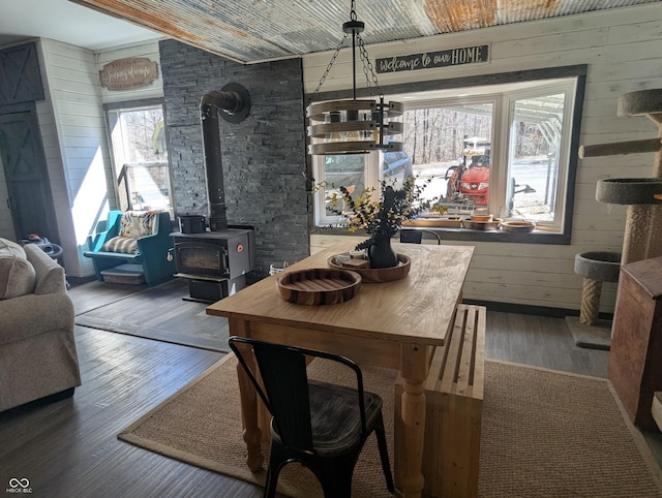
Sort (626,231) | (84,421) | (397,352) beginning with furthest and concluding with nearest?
(626,231) → (84,421) → (397,352)

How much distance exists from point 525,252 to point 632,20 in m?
1.92

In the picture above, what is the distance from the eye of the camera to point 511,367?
105 inches

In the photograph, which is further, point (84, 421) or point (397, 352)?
point (84, 421)

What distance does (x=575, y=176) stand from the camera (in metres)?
3.30

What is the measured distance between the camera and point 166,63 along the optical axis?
458 centimetres

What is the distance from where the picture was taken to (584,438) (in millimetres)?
1987

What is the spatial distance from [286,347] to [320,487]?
94cm

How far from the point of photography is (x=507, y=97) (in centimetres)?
367

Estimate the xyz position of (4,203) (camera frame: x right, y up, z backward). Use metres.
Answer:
(-4.40, 0.62, -5.35)

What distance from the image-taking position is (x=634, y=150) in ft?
8.51

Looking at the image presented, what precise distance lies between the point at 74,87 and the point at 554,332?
19.2ft

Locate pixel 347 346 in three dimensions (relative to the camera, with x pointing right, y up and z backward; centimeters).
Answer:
(6, -38, -156)

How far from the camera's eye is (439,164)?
13.4 ft

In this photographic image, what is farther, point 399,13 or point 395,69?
point 395,69

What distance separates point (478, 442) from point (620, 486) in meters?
0.73

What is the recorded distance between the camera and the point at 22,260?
232 centimetres

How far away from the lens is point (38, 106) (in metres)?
4.71

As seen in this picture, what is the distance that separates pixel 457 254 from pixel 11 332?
262 cm

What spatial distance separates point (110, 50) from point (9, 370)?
4261 mm

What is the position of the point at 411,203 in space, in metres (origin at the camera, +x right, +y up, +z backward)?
(0.41, 0.23, -2.02)

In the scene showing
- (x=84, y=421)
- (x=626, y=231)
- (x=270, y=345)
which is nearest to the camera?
(x=270, y=345)

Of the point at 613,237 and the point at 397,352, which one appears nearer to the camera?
the point at 397,352
